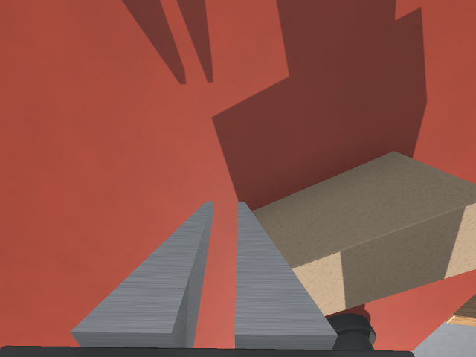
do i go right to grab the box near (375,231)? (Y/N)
Y.
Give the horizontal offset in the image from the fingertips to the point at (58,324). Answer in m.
Approximately 0.259 metres to the left.
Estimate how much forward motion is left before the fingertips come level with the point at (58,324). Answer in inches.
1.8 inches ahead.
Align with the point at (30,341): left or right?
That's left.
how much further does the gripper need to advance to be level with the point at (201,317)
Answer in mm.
The point at (201,317) is 55 millimetres ahead.
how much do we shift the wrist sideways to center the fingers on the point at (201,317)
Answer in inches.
1.9 inches to the left.
